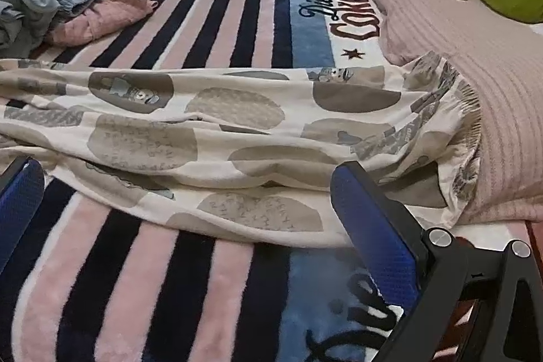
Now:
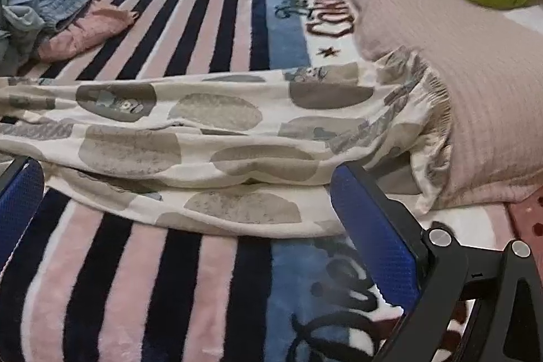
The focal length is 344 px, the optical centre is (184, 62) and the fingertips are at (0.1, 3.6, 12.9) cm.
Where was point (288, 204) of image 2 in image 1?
[310, 211]
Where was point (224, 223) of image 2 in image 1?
[240, 228]
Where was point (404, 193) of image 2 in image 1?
[430, 206]
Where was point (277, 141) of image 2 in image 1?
[300, 143]
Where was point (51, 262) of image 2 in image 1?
[49, 260]
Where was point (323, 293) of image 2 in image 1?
[341, 310]
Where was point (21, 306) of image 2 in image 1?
[13, 304]
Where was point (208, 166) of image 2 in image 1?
[226, 165]
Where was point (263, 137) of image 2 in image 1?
[285, 137]
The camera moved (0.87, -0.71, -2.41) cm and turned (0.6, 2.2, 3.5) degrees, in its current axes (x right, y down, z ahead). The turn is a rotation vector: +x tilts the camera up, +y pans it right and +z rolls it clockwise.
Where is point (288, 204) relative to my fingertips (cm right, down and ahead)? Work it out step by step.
Same point in image 1: (310, 211)
Lens distortion: too large to triangulate
Estimated depth ≈ 29.6 cm
Right of the camera ≈ 9.9 cm
Down from the camera ≈ 13.4 cm
Offset = (right, down, depth) − fingertips = (9.9, 13.4, 29.6) − (0.1, 3.6, 12.9) = (9.8, 9.8, 16.7) cm
Between the fingers? no
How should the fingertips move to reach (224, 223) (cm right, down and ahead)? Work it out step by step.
Same point in image 1: (240, 228)
Lens distortion: too large to triangulate
Estimated depth ≈ 27.2 cm
Right of the camera ≈ 3.5 cm
Down from the camera ≈ 13.9 cm
Offset = (right, down, depth) − fingertips = (3.5, 13.9, 27.2) − (0.1, 3.6, 12.9) = (3.4, 10.3, 14.3) cm
Between the fingers? no
